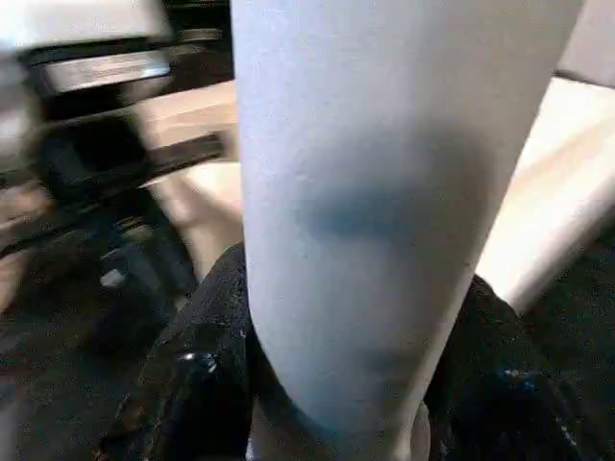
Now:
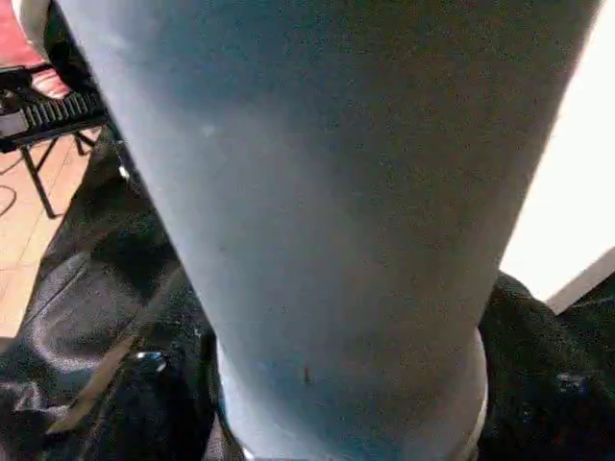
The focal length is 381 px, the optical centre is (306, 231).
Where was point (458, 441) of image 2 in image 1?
out of view
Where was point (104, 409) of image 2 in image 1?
on the gripper
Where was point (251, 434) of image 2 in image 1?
out of view
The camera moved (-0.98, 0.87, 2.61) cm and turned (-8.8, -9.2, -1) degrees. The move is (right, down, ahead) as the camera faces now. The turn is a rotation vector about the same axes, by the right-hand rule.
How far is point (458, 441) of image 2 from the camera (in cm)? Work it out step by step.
Match in image 1: out of view, so can't triangulate
Estimated depth ≈ 7.2 cm
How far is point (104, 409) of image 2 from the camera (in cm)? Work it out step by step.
Match in image 1: it moves with the camera, so can't triangulate
Estimated depth ≈ 5.6 cm
